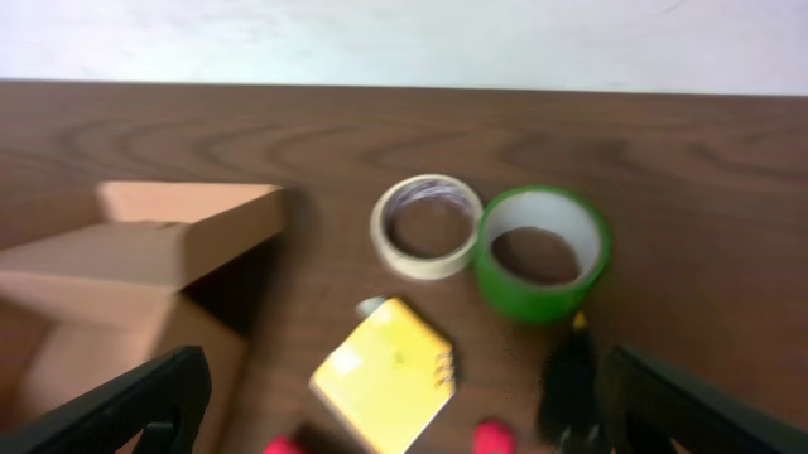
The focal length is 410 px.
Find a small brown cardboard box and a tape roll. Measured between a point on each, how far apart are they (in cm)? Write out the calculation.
Small brown cardboard box: at (119, 240), depth ≈ 33.7 cm
Tape roll: at (424, 187), depth ≈ 36.5 cm
Difference across the image ≈ 25.9 cm
Depth difference = 36.5 − 33.7 = 2.8 cm
Total distance = √(difference across the image² + depth difference²) = √(25.9² + 2.8²) = 26.1 cm
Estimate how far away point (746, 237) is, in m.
0.316
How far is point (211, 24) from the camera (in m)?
0.442
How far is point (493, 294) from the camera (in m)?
0.302
